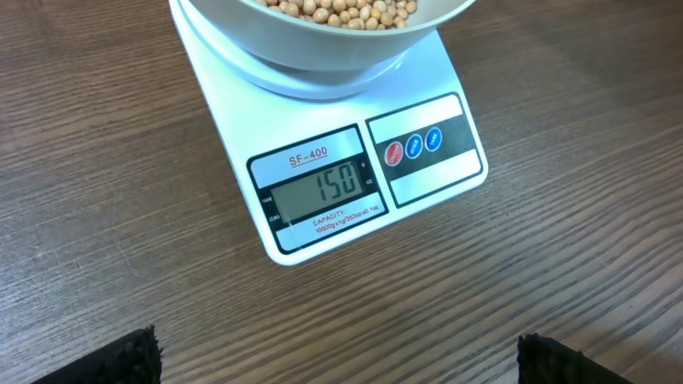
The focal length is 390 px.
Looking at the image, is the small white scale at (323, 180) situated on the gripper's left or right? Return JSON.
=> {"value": "left"}
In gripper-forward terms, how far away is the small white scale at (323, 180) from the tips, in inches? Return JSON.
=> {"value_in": 5.3}
